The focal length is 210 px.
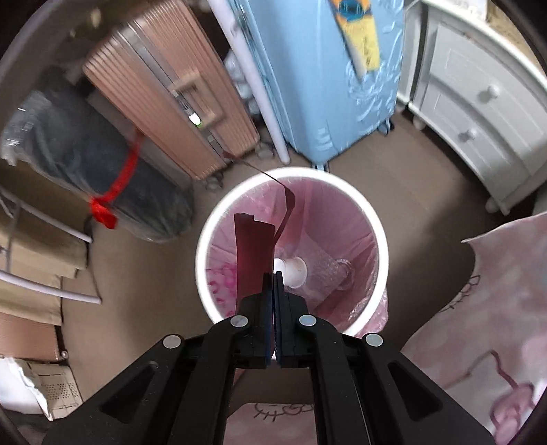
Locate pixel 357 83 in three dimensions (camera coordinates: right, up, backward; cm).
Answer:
(17.1, 28.4, -34.0)

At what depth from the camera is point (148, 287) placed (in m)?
0.625

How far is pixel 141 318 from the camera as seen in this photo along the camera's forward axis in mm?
595

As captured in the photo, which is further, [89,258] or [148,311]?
[89,258]

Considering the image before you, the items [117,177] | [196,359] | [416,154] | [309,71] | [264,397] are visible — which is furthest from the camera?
[416,154]

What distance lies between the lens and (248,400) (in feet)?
1.398

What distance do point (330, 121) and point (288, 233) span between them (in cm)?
25.9

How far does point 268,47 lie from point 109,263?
0.964 metres

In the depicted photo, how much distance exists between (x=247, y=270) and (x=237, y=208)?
208mm

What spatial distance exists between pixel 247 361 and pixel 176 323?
2.075ft

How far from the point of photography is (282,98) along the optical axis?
38.7cm

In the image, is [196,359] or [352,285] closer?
[196,359]

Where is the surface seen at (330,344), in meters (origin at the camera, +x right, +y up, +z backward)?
(0.020, -0.041, -0.062)

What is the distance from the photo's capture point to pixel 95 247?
783 mm

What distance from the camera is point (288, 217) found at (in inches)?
15.41

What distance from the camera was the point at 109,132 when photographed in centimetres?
32.5

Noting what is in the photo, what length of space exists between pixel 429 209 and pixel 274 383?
0.638m

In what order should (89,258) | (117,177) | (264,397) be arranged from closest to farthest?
(117,177), (264,397), (89,258)

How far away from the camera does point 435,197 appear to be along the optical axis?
0.494 meters

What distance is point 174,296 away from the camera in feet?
1.940

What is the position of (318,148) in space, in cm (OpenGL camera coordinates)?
(10.6, 17.6, -47.6)

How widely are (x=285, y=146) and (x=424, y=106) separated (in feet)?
1.568

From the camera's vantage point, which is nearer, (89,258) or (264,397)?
(264,397)
